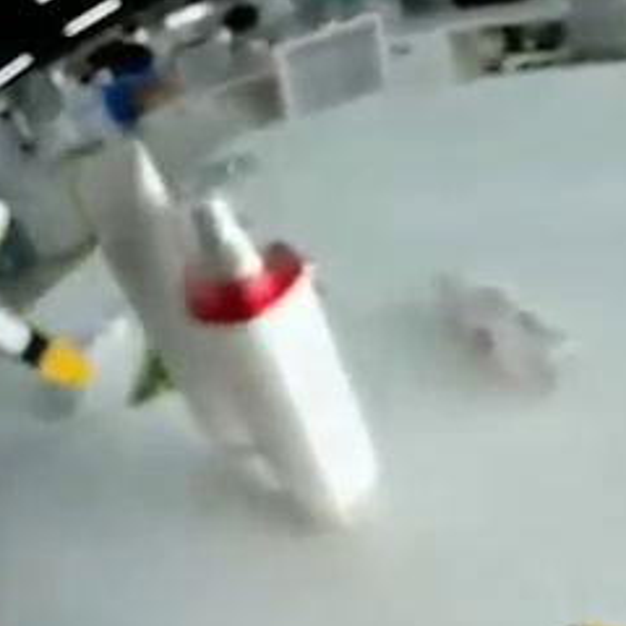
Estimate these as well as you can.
The true width of the bottle @ (275,361) is 4.6 cm.
